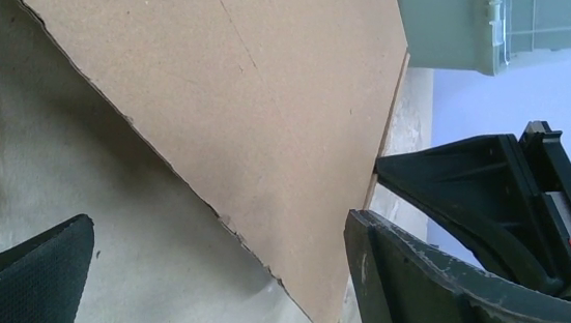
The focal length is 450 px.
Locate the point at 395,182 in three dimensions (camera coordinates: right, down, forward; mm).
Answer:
(72, 14, 303)

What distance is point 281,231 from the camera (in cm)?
20.3

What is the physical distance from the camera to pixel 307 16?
0.212m

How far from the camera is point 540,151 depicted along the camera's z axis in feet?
0.909

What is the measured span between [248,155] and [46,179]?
0.253 feet

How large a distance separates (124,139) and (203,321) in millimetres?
119

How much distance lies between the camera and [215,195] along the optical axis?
0.156 meters

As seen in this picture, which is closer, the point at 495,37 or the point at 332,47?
the point at 332,47

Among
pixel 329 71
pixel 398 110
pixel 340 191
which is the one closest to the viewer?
pixel 329 71

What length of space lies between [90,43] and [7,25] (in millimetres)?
62

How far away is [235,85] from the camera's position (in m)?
0.164

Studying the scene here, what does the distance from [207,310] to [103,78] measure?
17.9 centimetres

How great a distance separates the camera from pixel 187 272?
237 mm

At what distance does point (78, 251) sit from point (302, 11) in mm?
142

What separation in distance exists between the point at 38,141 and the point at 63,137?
1.1 centimetres

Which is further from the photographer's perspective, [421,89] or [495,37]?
[421,89]

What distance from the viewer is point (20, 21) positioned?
0.148 meters

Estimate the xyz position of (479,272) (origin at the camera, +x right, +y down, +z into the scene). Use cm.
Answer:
(4.2, 2.4, 10.2)

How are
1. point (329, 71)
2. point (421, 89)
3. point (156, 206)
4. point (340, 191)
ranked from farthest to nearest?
point (421, 89) > point (340, 191) > point (329, 71) > point (156, 206)

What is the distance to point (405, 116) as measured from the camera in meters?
0.618

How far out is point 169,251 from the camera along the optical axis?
0.224m

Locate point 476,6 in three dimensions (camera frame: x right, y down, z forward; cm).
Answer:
(20.1, -16.4, 48.1)

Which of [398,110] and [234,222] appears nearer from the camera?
[234,222]
